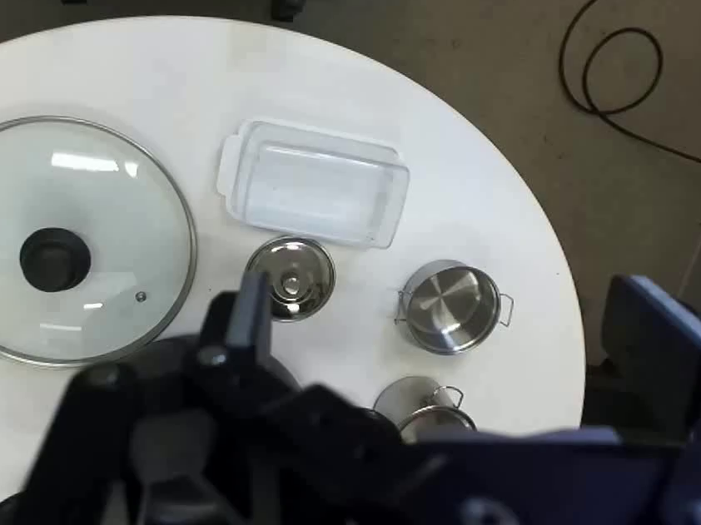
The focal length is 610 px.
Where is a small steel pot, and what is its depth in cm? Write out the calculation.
Pixel: (448, 308)
Edge pixels: (400, 292), (496, 324)
Span in pixels = sqrt((496 - 400)^2 + (324 - 292)^2) = 101 px
Physical span: about 9.5 cm
Distance = focal length * physical span / span in pixels = 610 * 9.5 / 101 = 57.4 cm
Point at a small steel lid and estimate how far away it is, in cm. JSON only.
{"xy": [291, 275], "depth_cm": 59.1}
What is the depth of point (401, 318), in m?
0.623
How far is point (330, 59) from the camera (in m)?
0.551
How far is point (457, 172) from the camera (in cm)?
59.3
